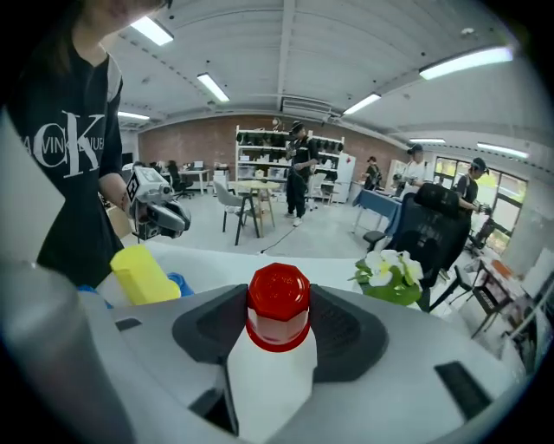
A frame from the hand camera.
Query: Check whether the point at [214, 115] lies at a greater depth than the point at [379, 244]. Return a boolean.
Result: True
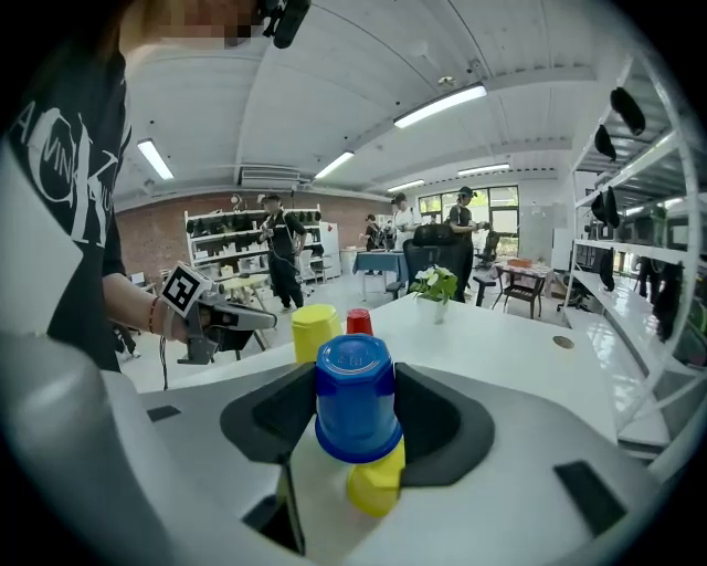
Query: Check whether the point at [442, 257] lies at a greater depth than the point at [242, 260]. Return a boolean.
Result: False
